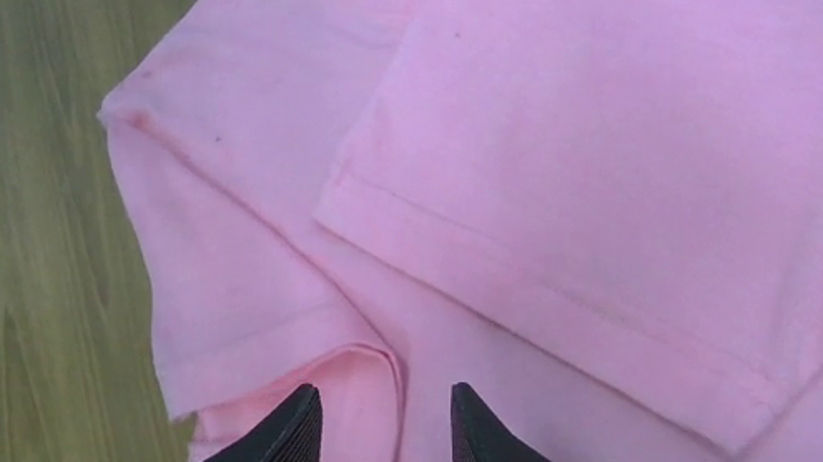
| jaw tips to the sleeve at pixel 250,324 forward along the gripper's axis (inches) | 3.1 |
| jaw tips to the pink cloth at pixel 228,127 forward along the gripper's axis (inches) | 6.5 |
| lateral correction for the pink cloth at pixel 228,127 | left |
| the sleeve at pixel 250,324 lateral offset from jaws (inches; count right as positive) | -2.2 |
